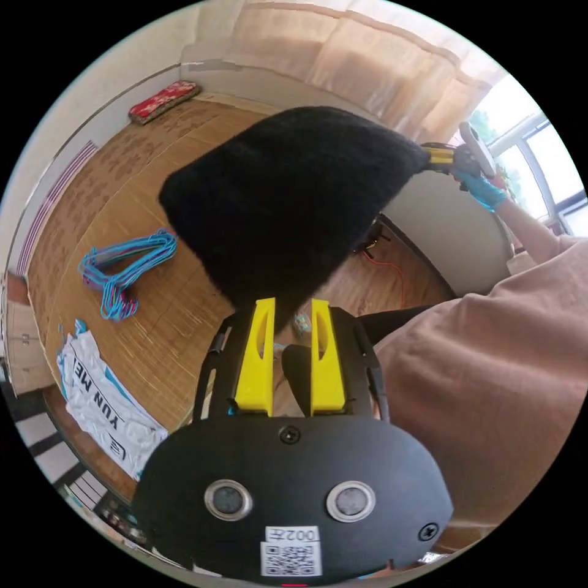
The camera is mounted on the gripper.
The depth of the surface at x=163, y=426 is 0.410 m.
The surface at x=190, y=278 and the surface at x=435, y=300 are 2.053 m apart.
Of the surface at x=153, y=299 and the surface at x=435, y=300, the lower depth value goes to the surface at x=153, y=299.
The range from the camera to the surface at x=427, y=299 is 1.440 m.
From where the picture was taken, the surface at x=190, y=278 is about 0.527 m away.
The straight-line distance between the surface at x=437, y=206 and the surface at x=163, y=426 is 2.131 m.
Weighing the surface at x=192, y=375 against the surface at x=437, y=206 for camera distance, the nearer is the surface at x=192, y=375.
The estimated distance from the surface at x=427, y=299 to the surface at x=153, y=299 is 2.039 m.
